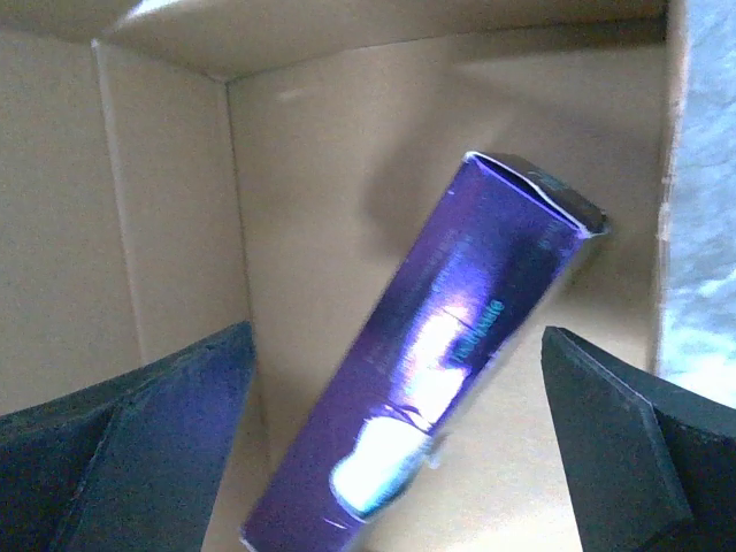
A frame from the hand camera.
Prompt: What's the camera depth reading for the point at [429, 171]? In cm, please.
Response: Around 19.6 cm

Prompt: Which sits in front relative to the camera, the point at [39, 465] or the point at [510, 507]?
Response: The point at [39, 465]

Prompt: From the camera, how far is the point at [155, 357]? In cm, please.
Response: Around 20.7 cm

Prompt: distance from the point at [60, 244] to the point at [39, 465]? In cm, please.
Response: Around 12.3 cm

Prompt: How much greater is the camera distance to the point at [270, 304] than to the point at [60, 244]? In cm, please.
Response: Around 7.6 cm

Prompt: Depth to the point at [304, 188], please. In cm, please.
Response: Around 22.7 cm

